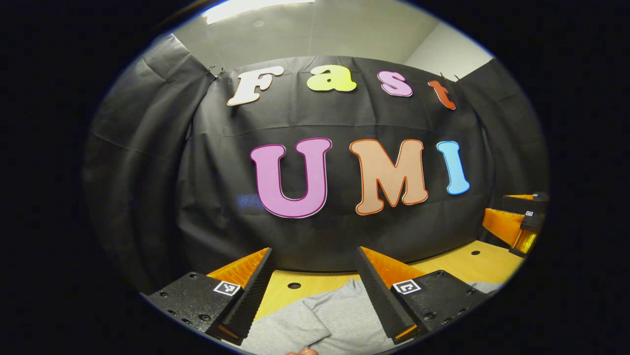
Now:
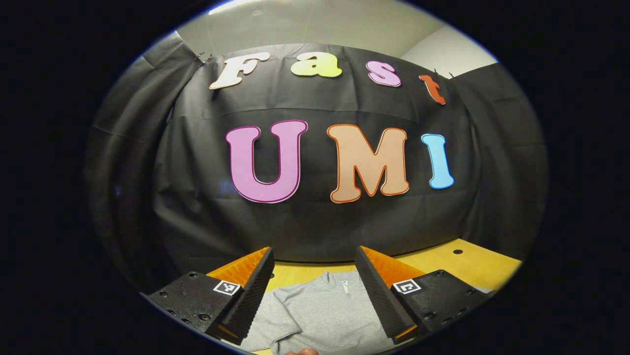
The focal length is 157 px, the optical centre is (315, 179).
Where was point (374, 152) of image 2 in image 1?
[394, 164]
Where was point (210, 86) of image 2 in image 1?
[228, 102]
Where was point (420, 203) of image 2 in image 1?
[438, 209]
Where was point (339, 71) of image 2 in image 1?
[354, 84]
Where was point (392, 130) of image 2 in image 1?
[409, 142]
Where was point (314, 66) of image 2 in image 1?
[329, 80]
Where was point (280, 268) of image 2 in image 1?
[306, 278]
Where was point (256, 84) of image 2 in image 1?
[274, 101]
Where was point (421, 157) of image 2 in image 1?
[437, 165]
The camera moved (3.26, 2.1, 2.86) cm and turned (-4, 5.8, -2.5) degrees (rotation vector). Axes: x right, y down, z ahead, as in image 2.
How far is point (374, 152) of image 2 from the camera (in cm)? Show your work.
Same point in image 1: (394, 164)
Lens distortion: too large to triangulate
Estimated depth: about 53.7 cm
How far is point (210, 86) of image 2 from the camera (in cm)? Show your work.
Same point in image 1: (228, 102)
Lens distortion: too large to triangulate
Estimated depth: about 50.7 cm
